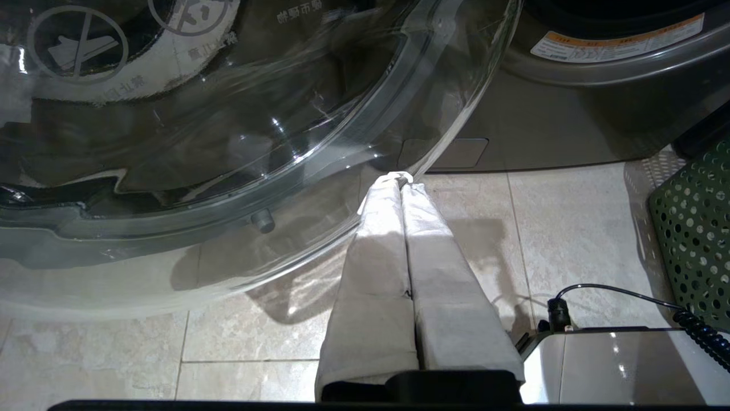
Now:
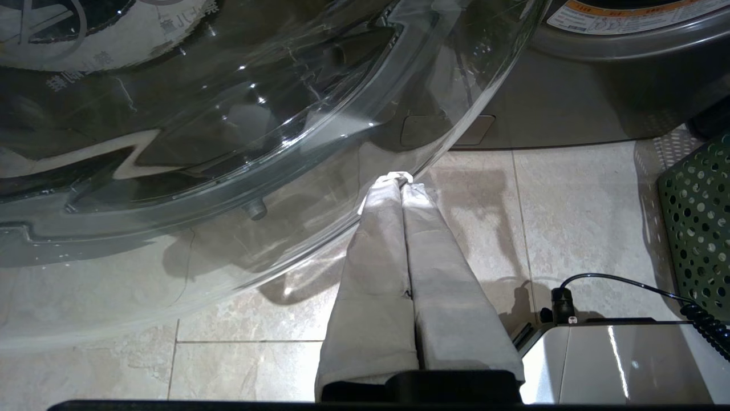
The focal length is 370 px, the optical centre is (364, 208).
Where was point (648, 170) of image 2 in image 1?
[639, 190]
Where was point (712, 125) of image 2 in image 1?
[696, 146]
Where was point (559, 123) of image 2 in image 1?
[549, 145]
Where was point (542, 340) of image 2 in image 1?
[539, 348]
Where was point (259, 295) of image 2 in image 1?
[264, 315]
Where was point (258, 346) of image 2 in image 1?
[262, 366]
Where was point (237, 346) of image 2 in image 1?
[241, 366]
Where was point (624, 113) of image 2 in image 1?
[610, 135]
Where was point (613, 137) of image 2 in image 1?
[603, 159]
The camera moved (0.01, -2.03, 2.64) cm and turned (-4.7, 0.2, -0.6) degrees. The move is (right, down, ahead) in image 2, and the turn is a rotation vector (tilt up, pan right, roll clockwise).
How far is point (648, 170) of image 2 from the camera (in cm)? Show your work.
Match in image 1: (639, 190)
Lens distortion: small
Without the rotation = (639, 190) rotated by (4.7, -0.2, 0.6) degrees = (639, 162)
Disparity in x = 639 - 648 = -9 px, too small to triangulate
Depth by eye ≈ 77.4 cm
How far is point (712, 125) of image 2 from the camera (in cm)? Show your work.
Match in image 1: (696, 146)
Lens distortion: small
Without the rotation = (696, 146) rotated by (4.7, -0.2, 0.6) degrees = (700, 118)
Disparity in x = 700 - 712 = -12 px
Pixels from centre = 700 - 364 = 336 px
Depth = (focal length * move right - pixels from centre * move ahead) / disparity = (370 * 0.01 - 336 * 2.64) / (-12) = (3.7 - 887.04) / (-12) = -883.34 / (-12) = 73.6 cm
